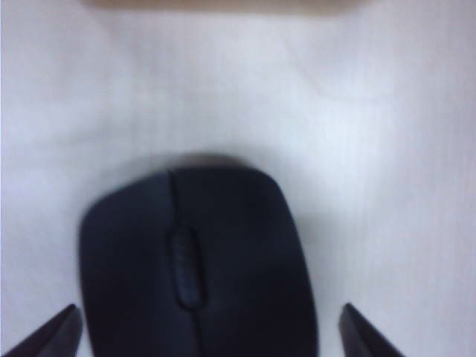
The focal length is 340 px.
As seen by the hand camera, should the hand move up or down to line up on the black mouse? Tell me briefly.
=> Shift up.
